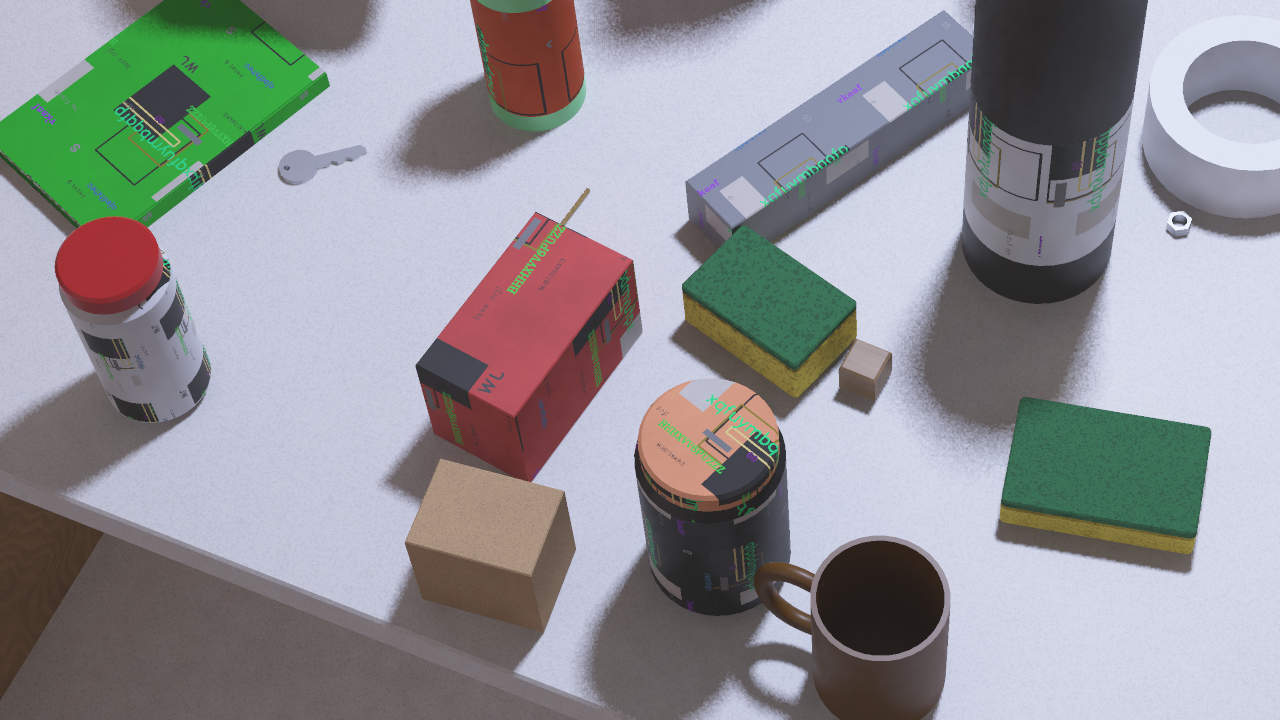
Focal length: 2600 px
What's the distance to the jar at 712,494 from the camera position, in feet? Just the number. 4.3
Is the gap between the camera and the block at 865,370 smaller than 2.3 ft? no
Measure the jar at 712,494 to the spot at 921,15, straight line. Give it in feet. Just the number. 1.5
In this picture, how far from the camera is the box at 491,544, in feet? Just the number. 4.5
